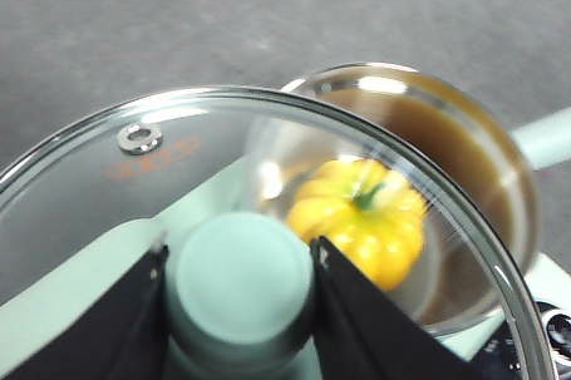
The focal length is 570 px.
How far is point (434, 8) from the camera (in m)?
0.576
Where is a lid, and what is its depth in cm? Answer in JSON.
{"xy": [196, 168], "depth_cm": 17.4}
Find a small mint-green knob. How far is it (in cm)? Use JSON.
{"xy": [240, 271], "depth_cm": 10.8}
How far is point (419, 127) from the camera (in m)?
0.336
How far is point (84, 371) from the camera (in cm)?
7.6
